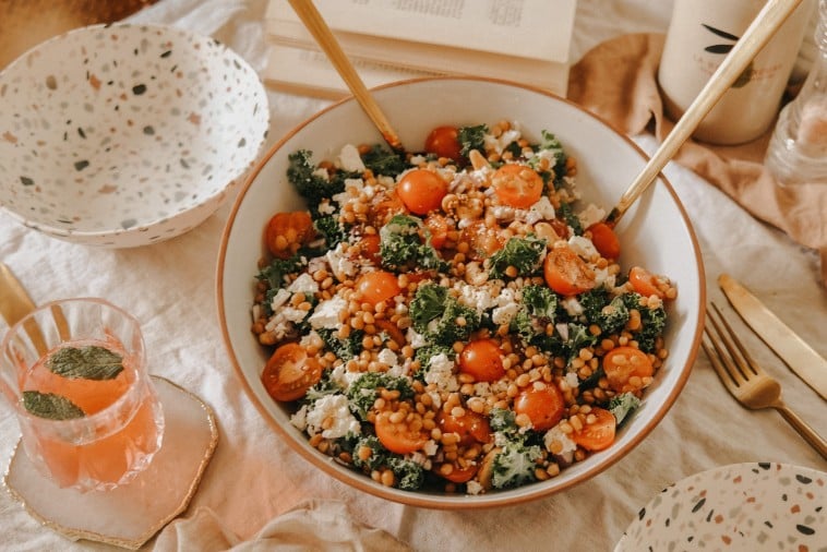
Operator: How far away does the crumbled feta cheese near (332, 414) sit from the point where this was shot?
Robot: 677 millimetres.
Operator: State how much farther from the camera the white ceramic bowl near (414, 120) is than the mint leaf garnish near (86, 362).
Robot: 111 millimetres.
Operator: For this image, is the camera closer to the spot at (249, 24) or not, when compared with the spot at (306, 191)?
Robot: No.
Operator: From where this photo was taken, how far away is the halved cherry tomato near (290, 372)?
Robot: 695 millimetres.
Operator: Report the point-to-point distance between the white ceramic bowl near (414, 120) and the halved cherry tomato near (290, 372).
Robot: 203 millimetres.
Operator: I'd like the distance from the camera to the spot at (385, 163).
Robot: 792 millimetres.
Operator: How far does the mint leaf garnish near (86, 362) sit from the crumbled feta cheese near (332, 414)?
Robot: 144 millimetres.
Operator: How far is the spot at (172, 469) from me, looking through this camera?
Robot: 715 millimetres.
